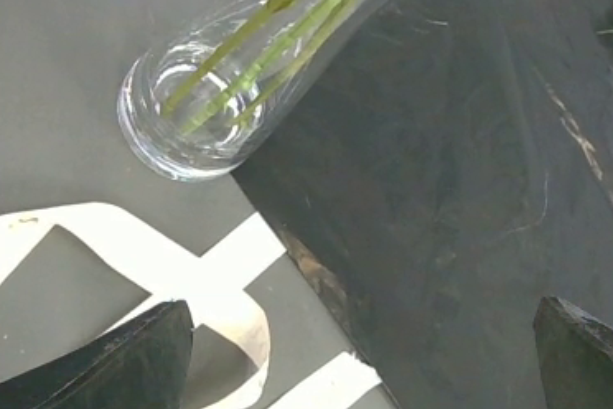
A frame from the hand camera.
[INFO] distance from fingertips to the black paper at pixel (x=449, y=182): 27cm
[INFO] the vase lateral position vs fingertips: Left 7cm
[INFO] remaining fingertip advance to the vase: 14cm
